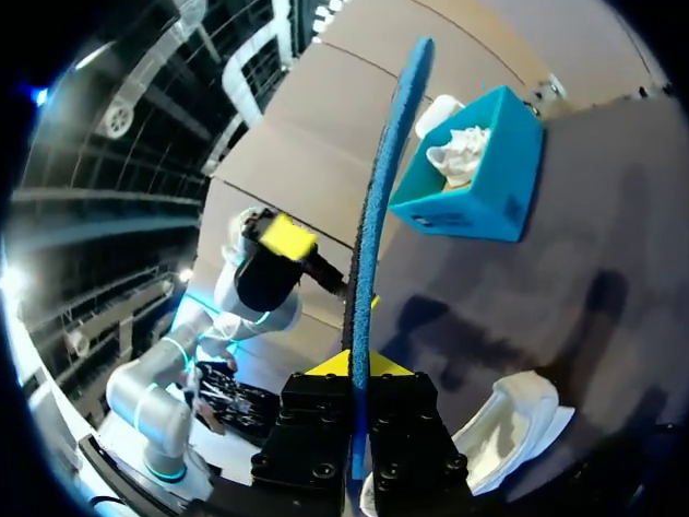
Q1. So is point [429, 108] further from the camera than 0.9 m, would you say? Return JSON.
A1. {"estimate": true}

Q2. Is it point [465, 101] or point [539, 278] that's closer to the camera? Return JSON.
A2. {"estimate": "point [539, 278]"}

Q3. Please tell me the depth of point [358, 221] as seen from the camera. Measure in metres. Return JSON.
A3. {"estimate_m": 1.7}

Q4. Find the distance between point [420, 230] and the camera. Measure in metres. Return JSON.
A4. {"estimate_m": 0.6}

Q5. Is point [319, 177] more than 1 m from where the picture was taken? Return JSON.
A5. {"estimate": true}

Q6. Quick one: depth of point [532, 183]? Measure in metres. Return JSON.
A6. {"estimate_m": 0.3}

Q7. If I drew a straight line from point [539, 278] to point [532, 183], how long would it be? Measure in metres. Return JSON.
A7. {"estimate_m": 0.2}

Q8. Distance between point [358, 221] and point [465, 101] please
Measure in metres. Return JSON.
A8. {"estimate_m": 1.4}

